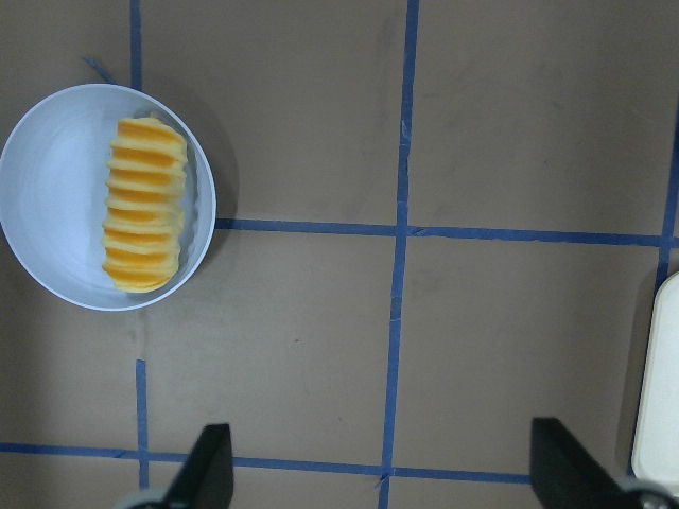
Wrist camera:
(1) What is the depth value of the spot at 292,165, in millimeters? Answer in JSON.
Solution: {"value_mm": 450}
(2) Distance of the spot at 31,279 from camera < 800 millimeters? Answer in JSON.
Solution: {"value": true}
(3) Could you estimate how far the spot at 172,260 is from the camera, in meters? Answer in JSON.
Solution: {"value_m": 0.440}
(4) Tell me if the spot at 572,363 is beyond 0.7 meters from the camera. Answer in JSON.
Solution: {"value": false}
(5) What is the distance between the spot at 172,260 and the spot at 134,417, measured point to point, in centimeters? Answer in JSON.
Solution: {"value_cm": 17.9}
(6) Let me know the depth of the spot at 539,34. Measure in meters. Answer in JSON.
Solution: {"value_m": 0.422}
